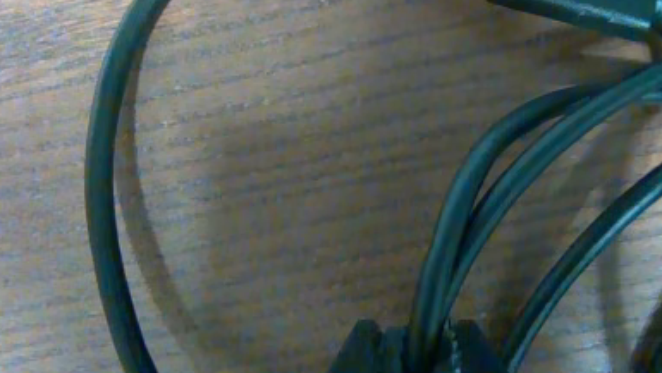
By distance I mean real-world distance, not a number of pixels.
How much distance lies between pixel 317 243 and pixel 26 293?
0.06 meters

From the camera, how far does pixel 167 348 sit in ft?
0.37

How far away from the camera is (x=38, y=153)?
119 mm

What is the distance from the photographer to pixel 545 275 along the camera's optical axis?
0.329 ft

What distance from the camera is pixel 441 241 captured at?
9.5 centimetres

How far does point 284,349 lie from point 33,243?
5.3 cm

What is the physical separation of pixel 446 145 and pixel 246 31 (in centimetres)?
4.5

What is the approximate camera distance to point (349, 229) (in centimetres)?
10.9

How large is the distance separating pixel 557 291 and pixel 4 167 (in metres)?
0.11

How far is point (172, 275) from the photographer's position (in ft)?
0.37

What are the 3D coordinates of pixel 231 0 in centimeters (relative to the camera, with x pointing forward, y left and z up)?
(11.3, 1.9, 3.7)

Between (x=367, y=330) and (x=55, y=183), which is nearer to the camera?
(x=367, y=330)

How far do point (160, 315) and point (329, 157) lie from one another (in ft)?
0.14

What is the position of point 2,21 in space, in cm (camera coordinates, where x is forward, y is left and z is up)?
(12.0, 6.4, 3.3)

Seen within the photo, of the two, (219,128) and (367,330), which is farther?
(219,128)

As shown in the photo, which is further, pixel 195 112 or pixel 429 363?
pixel 195 112

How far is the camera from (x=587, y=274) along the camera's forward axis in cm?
10.2

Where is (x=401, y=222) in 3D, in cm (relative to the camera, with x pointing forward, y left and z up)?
(10.7, -1.4, -0.7)

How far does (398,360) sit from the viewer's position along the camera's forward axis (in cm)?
8.9

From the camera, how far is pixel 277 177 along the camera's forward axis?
0.11m
